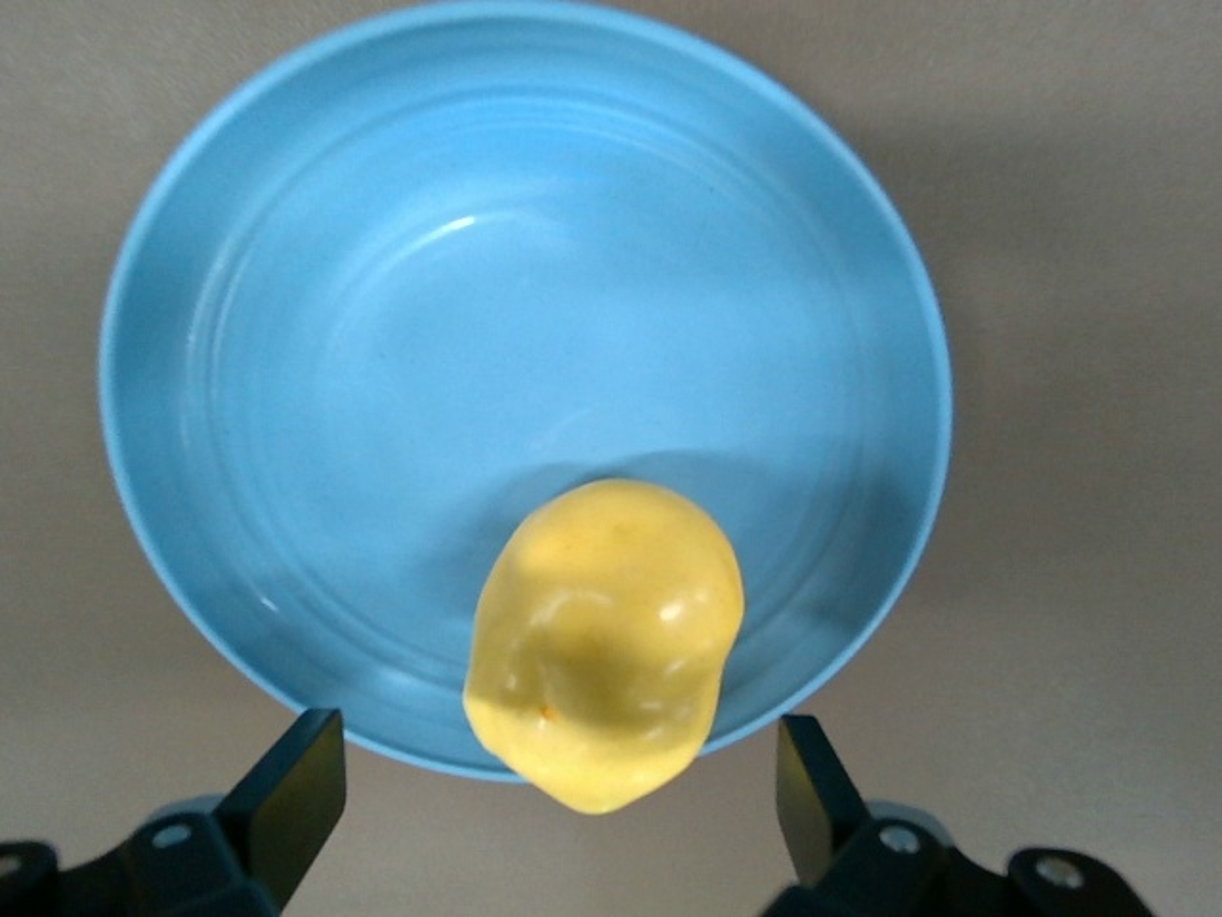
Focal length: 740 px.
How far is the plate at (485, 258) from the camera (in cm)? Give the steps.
True span ≈ 18.9 cm
Opposite edges: (107, 444), (939, 324)
Span in pixels = √((939 − 107)² + (444 − 324)²) = 841 px
Distance = focal length × true span ÷ span in pixels = 740 × 18.9 ÷ 841 = 16.6 cm
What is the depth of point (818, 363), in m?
0.18
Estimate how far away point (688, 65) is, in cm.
14.9
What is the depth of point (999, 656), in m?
0.23
